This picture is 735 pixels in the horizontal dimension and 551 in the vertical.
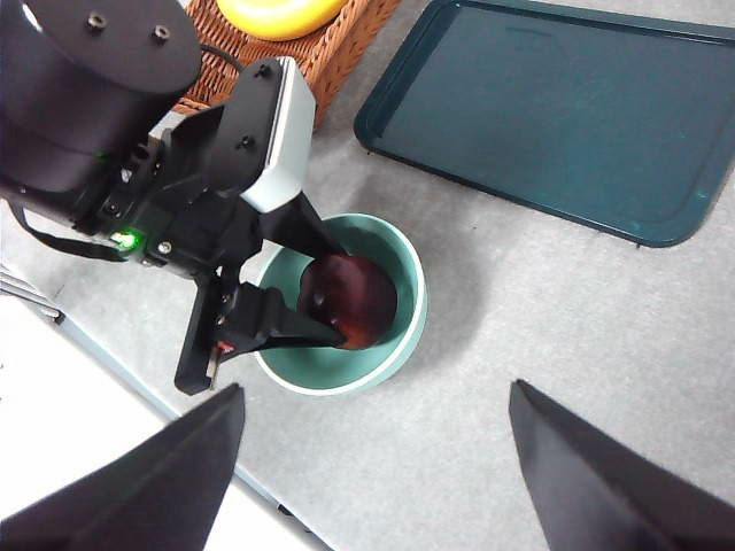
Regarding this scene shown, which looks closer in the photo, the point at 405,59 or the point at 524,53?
the point at 524,53

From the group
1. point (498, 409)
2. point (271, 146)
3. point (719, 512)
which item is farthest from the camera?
point (498, 409)

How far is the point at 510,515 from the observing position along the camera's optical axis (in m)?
0.29

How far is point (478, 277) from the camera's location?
351mm

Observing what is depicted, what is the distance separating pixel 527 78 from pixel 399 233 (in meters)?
0.18

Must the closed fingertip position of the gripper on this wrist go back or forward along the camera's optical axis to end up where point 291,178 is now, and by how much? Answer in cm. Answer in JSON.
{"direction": "forward", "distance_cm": 8.7}

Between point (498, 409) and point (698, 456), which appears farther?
point (498, 409)

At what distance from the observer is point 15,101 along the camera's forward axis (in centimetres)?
16.5

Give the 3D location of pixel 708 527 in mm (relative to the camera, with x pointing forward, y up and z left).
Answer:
(66, -33, -43)

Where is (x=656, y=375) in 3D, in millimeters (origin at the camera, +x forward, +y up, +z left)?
(290, -57, -155)

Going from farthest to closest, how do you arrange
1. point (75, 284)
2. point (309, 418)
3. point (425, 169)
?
point (75, 284) > point (425, 169) > point (309, 418)

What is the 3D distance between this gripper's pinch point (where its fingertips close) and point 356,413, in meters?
0.23

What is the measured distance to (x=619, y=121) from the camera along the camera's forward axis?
35.2 cm

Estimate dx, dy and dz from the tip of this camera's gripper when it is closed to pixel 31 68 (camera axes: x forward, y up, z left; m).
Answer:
(0.033, 0.092, 0.105)

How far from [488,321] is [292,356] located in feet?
0.42

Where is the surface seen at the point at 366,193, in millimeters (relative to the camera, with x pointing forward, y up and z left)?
(413, 64, 8)

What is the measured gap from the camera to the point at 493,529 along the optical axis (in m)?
0.29

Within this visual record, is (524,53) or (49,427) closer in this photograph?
(524,53)

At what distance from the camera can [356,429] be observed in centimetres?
34.2

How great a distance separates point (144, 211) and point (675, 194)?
30.1cm

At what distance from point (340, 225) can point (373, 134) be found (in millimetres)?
122

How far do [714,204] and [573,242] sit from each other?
0.269 feet

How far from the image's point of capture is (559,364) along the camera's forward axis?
1.018ft

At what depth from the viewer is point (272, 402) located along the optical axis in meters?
0.37

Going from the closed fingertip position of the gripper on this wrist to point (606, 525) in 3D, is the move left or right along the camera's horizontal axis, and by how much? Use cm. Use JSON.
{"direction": "right", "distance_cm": 3.4}

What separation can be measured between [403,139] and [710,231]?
22.2 centimetres

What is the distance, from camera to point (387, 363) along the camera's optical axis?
0.29 meters
